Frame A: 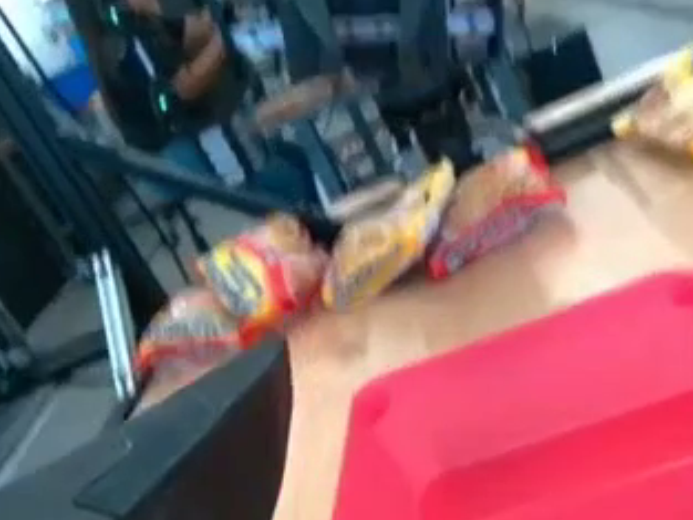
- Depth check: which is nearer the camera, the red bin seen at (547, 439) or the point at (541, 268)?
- the red bin seen at (547, 439)
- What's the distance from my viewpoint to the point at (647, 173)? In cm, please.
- about 58.4 centimeters
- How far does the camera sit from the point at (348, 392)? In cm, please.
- about 51.3 centimeters
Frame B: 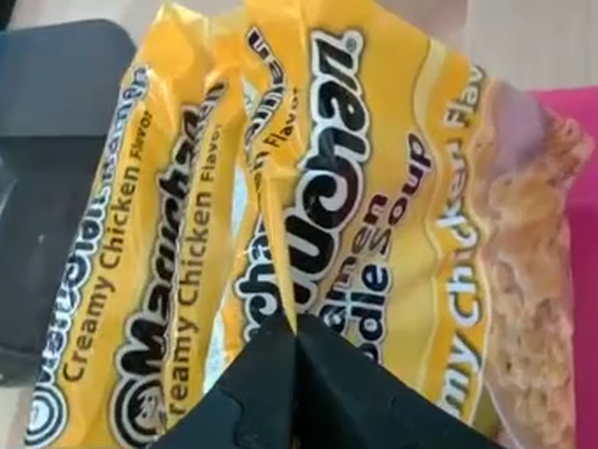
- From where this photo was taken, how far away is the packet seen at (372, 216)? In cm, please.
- about 12.0 centimeters
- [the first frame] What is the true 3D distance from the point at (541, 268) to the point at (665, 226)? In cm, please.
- about 9.4 centimeters
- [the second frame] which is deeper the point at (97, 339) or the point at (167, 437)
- the point at (97, 339)
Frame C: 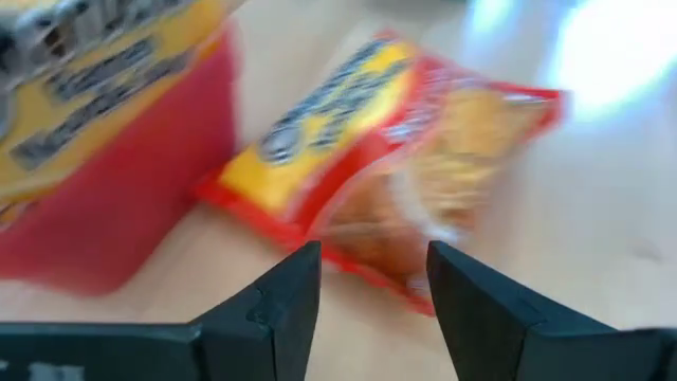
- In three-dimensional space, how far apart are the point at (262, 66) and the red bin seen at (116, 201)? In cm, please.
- about 14.8 centimeters
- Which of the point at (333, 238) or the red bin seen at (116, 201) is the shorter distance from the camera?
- the red bin seen at (116, 201)
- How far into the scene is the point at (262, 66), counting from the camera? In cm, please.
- about 23.2 centimeters
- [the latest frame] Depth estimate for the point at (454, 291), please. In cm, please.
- about 8.5 centimeters
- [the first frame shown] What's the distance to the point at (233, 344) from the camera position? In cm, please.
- about 65.0 centimeters
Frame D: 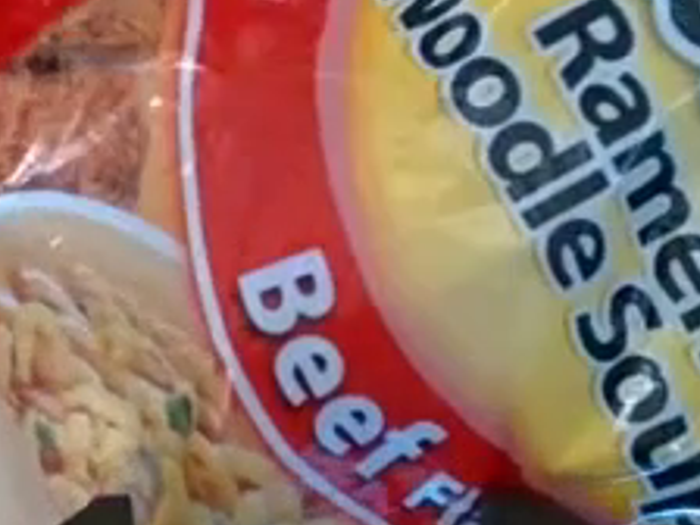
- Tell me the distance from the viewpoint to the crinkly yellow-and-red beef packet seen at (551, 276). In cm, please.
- about 9.2 centimeters
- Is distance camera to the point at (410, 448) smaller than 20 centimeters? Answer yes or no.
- yes
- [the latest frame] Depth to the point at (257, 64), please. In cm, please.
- about 9.5 centimeters
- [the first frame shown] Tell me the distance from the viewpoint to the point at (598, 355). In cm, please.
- about 35.3 centimeters
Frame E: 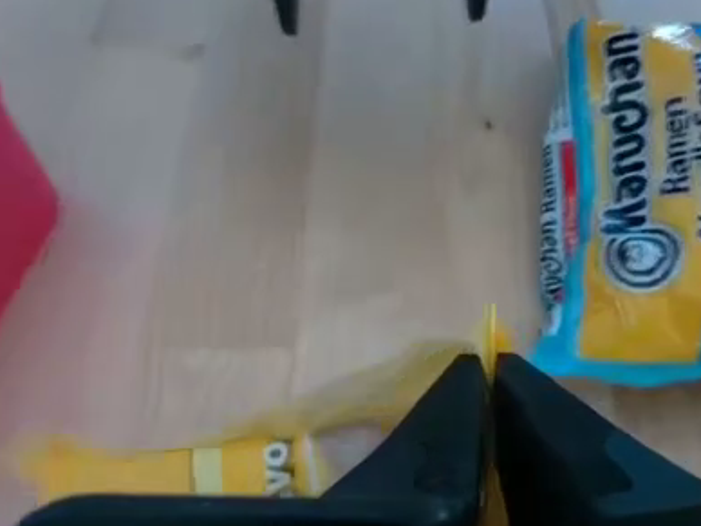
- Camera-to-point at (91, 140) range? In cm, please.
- about 23.1 centimeters
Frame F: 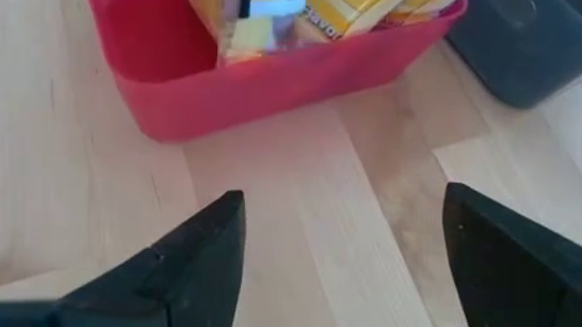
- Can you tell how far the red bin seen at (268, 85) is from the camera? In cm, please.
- about 21.1 centimeters
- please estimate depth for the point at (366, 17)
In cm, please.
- about 19.3 centimeters
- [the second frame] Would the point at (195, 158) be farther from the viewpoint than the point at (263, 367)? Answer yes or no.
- yes
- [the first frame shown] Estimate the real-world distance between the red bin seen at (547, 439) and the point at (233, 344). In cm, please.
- about 34.5 centimeters
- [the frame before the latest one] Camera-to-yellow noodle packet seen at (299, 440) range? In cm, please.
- about 16.6 centimeters
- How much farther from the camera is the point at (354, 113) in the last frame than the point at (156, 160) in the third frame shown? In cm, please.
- 13.7 centimeters
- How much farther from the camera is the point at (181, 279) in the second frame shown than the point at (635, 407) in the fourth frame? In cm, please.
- 3.3 centimeters
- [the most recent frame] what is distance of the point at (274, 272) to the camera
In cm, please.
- about 21.5 centimeters
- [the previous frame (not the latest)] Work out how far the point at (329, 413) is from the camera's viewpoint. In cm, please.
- about 17.1 centimeters
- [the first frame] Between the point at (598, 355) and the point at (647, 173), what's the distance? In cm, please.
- about 29.0 centimeters
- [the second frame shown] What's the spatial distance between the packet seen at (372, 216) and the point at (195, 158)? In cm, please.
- about 4.6 centimeters
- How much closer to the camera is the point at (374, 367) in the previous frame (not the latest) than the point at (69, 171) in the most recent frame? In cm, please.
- 4.0 centimeters
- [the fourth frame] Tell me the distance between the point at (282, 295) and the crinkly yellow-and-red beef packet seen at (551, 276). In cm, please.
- about 2.4 centimeters
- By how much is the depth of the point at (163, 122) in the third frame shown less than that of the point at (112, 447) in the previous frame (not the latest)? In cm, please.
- 5.0 centimeters
